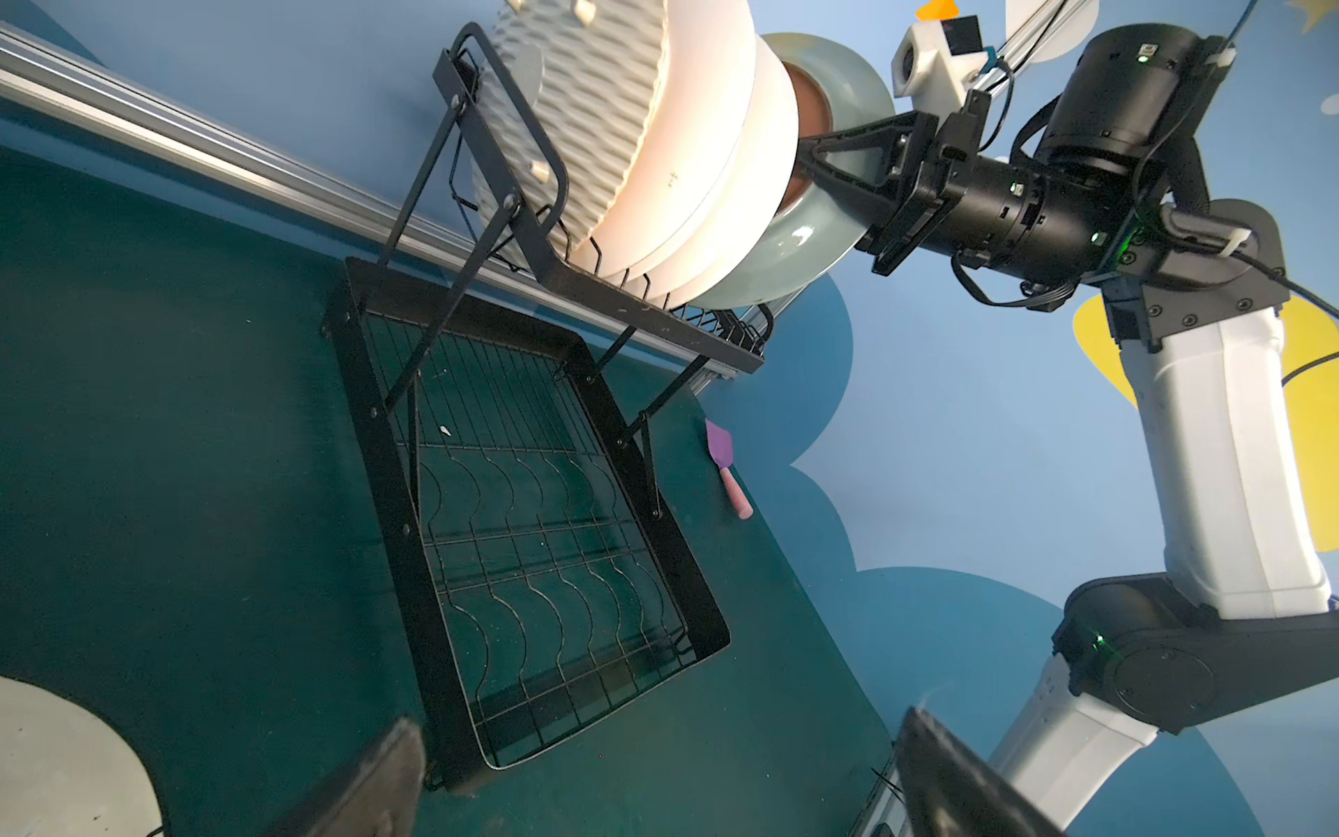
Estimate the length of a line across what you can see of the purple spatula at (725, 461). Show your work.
Real size: about 17.7 cm
Edges: (714, 424), (742, 518)
Size in pixels = sqrt((742 - 714)^2 + (518 - 424)^2) = 98 px
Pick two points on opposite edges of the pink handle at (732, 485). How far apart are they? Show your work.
Real size: about 9.0 cm
Edges: (723, 468), (748, 517)
Size in pixels = sqrt((748 - 723)^2 + (517 - 468)^2) = 55 px
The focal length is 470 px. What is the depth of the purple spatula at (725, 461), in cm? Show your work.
Depth = focal length * real size / size in pixels = 470 * 17.7 / 98 = 84.9 cm
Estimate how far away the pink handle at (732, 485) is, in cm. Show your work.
Depth = focal length * real size / size in pixels = 470 * 9.0 / 55 = 76.9 cm
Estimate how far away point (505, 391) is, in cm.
53.3
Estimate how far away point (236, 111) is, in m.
0.369
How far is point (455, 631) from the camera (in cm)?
35.3
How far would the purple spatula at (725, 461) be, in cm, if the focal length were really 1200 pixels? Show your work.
Depth = focal length * real size / size in pixels = 1200 * 17.7 / 98 = 216.7 cm
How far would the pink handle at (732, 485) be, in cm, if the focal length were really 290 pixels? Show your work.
Depth = focal length * real size / size in pixels = 290 * 9.0 / 55 = 47.5 cm
